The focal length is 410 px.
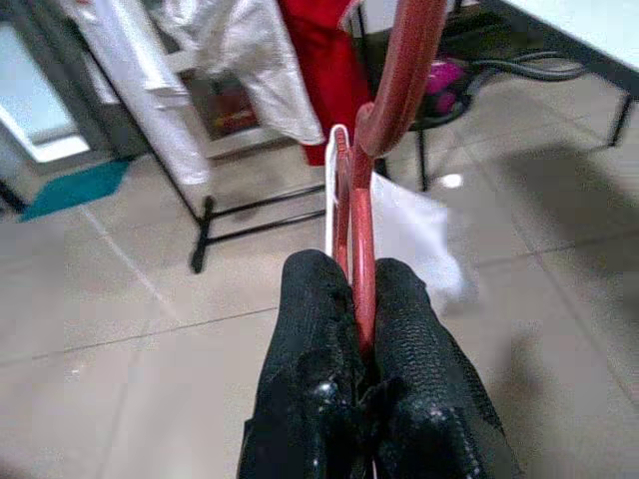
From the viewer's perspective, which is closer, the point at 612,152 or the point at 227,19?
the point at 227,19

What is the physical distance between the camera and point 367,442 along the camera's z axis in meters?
0.061

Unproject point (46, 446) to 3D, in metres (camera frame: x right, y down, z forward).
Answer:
(-0.630, 0.499, 0.928)

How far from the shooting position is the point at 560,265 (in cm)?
91.3

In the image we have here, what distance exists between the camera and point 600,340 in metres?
0.786

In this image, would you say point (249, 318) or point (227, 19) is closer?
point (227, 19)

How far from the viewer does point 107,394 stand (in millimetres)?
983

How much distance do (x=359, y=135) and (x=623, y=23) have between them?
12.20 inches

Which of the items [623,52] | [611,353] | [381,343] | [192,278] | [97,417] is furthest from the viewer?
[192,278]

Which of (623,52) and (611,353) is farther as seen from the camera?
(611,353)

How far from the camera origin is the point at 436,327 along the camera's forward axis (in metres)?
0.068

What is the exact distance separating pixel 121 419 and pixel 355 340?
3.484ft

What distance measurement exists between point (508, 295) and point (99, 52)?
3.604ft

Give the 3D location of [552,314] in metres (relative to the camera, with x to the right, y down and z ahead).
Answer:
(0.499, 0.175, 0.843)

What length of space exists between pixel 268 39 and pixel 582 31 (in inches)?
27.00

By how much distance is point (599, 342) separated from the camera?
0.783m

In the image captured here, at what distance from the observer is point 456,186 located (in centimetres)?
120.0

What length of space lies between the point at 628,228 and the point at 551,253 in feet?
0.619

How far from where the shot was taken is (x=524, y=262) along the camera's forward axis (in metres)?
0.940

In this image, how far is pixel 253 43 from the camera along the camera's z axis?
33.94 inches

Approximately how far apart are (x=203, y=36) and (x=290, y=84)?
209mm

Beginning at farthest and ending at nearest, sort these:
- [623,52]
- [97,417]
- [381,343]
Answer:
[97,417] → [623,52] → [381,343]

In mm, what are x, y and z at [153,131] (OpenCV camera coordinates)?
(-423, -260, 1028)
